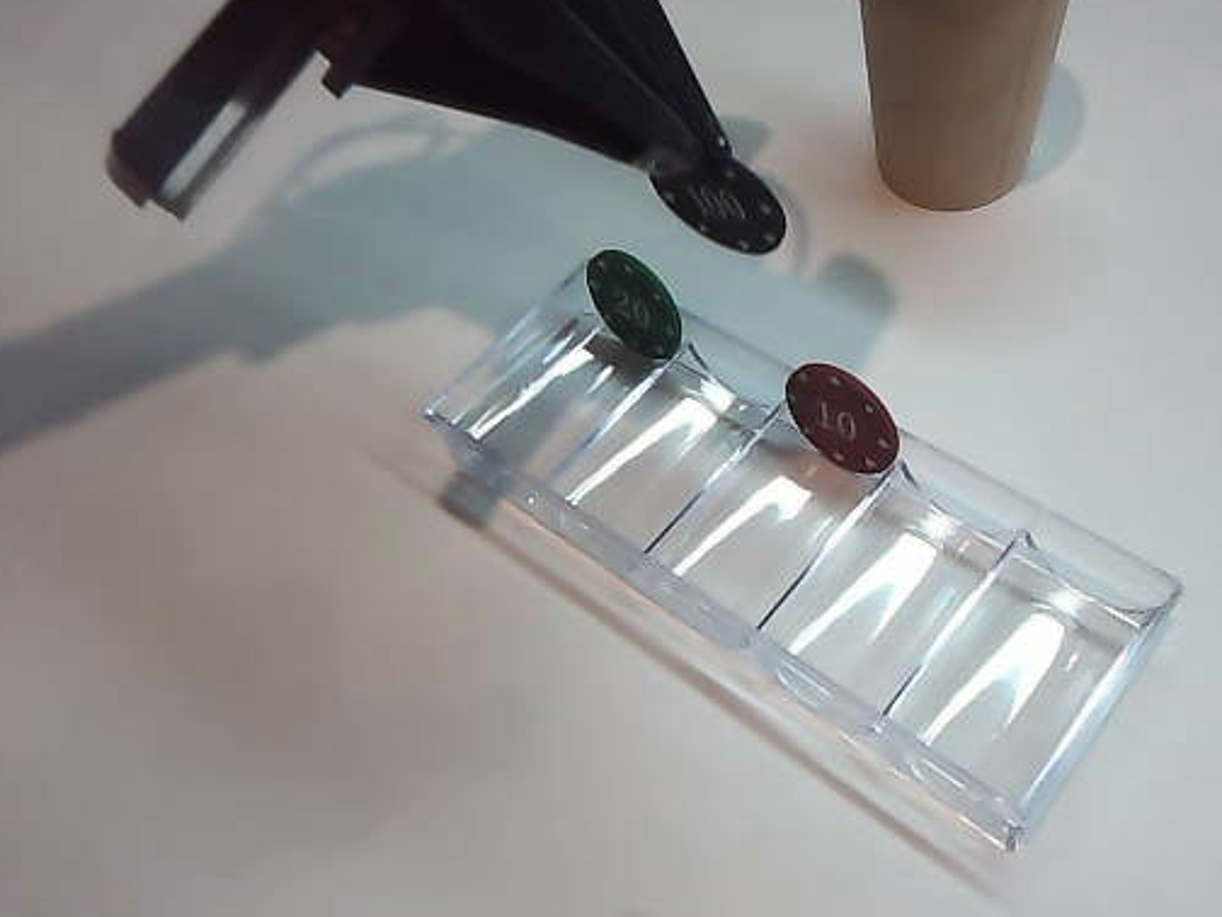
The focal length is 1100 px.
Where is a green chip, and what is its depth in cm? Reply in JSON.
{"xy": [631, 297], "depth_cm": 34.5}
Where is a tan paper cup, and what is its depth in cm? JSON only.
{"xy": [958, 1], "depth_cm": 30.5}
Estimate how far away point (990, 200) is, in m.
0.382
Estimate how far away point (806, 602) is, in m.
0.310
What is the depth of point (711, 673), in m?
0.302
